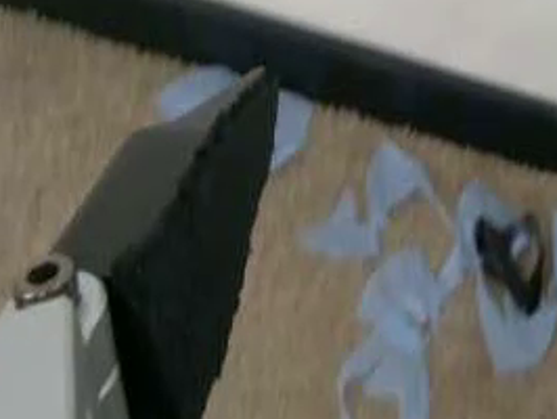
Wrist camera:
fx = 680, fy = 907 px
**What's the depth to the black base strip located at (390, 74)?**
About 47.6 cm

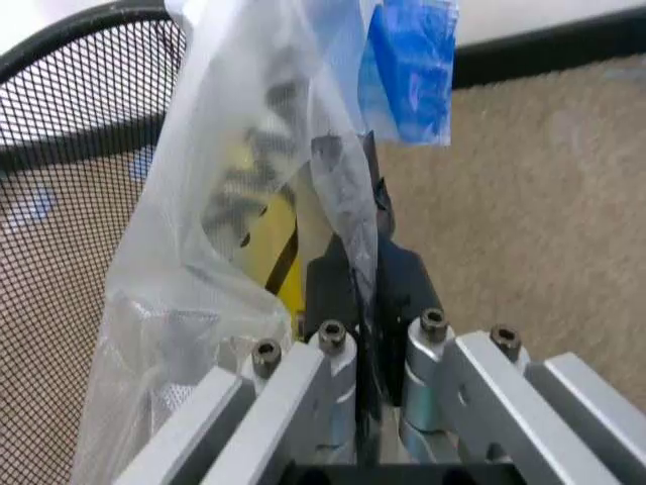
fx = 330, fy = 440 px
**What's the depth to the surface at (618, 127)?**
About 38.4 cm

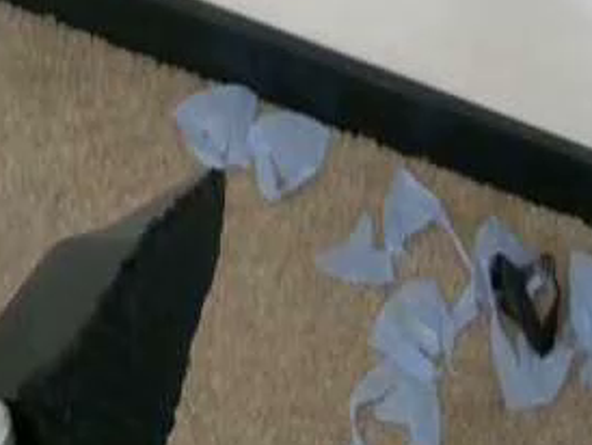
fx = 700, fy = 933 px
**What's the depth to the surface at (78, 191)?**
About 47.8 cm

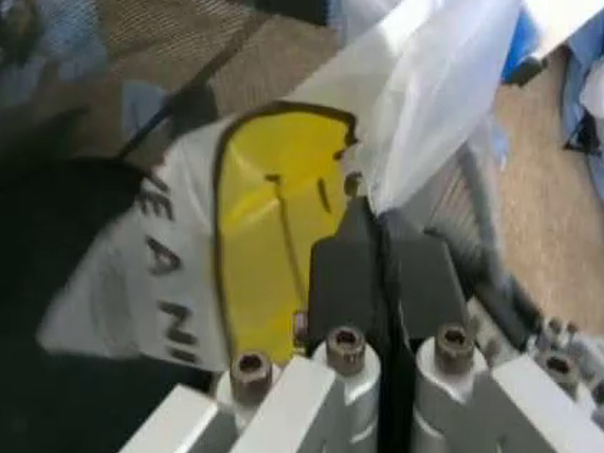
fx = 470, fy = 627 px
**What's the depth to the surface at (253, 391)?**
About 8.3 cm

